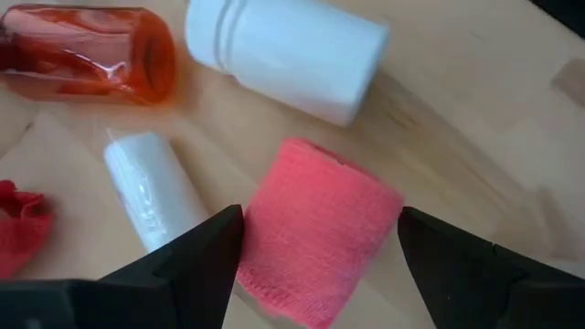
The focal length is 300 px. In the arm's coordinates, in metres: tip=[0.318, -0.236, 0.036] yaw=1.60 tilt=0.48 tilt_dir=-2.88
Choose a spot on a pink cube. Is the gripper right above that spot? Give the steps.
Pink cube: pixel (319, 232)
Spot straight below the gripper: (322, 219)
Gap right in the picture ≈ -0.001 m
Gap up in the picture ≈ -0.003 m
Picture right, in the arm's axes = (cos(yaw), sin(yaw)) = (cos(1.60), sin(1.60)) = (-0.029, 1.000)
Picture up, in the arm's axes = (-sin(yaw), cos(yaw)) = (-1.000, -0.029)
Move = gap right · picture right + gap up · picture up = -0.001 · (-0.029, 1.000) + (-0.003) · (-1.000, -0.029) = (0.003, -0.001) m
New position = tip + move = (0.318, -0.236) + (0.003, -0.001) = (0.321, -0.237) m
Distance to move = √(0.003² + (-0.001)²) = 0.003 m
Lined up (within 0.02 m)? 0.003 < 0.02, so yes
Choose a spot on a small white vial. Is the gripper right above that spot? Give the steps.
Small white vial: pixel (150, 186)
Spot straight below the gripper: (322, 219)
Gap right in the picture ≈ -0.088 m
Gap up in the picture ≈ 0.015 m
Picture right, in the arm's axes = (cos(yaw), sin(yaw)) = (cos(1.60), sin(1.60)) = (-0.029, 1.000)
Picture up, in the arm's axes = (-sin(yaw), cos(yaw)) = (-1.000, -0.029)
Move = gap right · picture right + gap up · picture up = -0.088 · (-0.029, 1.000) + 0.015 · (-1.000, -0.029) = (-0.012, -0.088) m
New position = tip + move = (0.318, -0.236) + (-0.012, -0.088) = (0.306, -0.324) m
Distance to move = √((-0.012)² + (-0.088)²) = 0.089 m
Lined up (within 0.02 m)? 0.089 ≥ 0.02, so no
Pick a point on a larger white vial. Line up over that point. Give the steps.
Larger white vial: pixel (284, 50)
Spot straight below the gripper: (322, 219)
Gap right in the picture ≈ -0.015 m
Gap up in the picture ≈ 0.068 m
Picture right, in the arm's axes = (cos(yaw), sin(yaw)) = (cos(1.60), sin(1.60)) = (-0.029, 1.000)
Picture up, in the arm's axes = (-sin(yaw), cos(yaw)) = (-1.000, -0.029)
Move = gap right · picture right + gap up · picture up = -0.015 · (-0.029, 1.000) + 0.068 · (-1.000, -0.029) = (-0.068, -0.017) m
New position = tip + move = (0.318, -0.236) + (-0.068, -0.017) = (0.250, -0.253) m
Distance to move = √((-0.068)² + (-0.017)²) = 0.070 m
Lined up before moving (within 0.02 m)? 0.070 ≥ 0.02, so no
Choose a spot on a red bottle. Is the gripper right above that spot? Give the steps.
Red bottle: pixel (87, 50)
Spot straight below the gripper: (322, 219)
Gap right in the picture ≈ -0.113 m
Gap up in the picture ≈ 0.079 m
Picture right, in the arm's axes = (cos(yaw), sin(yaw)) = (cos(1.60), sin(1.60)) = (-0.029, 1.000)
Picture up, in the arm's axes = (-sin(yaw), cos(yaw)) = (-1.000, -0.029)
Move = gap right · picture right + gap up · picture up = -0.113 · (-0.029, 1.000) + 0.079 · (-1.000, -0.029) = (-0.076, -0.115) m
New position = tip + move = (0.318, -0.236) + (-0.076, -0.115) = (0.242, -0.351) m
Distance to move = √((-0.076)² + (-0.115)²) = 0.138 m
Lined up (within 0.02 m)? 0.138 ≥ 0.02, so no
